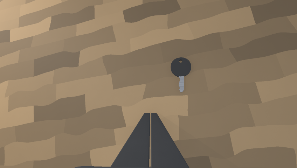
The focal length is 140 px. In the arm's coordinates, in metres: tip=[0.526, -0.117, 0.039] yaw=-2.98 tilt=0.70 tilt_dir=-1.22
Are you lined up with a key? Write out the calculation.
Key: at (181, 70)
Going straight down, the gripper lands at: (150, 114)
Gap right in the picture ~ 0.036 m
Gap up in the picture ~ 0.051 m
Picture right, in the arm's axes = (cos(yaw), sin(yaw)) = (cos(-2.98), sin(-2.98)) = (-0.987, -0.161)
Picture up, in the arm's axes = (-sin(yaw), cos(yaw)) = (0.161, -0.987)
Move = gap right * picture right + gap up * picture up = 0.036 * (-0.987, -0.161) + 0.051 * (0.161, -0.987) = (-0.027, -0.056) m
Goal = tip + move = (0.526, -0.117) + (-0.027, -0.056) = (0.499, -0.173) m
Distance to move = sqrt((-0.027)**2 + (-0.056)**2) = 0.062 m
Lined up (within 0.02 m)? 0.062 >= 0.02, so no
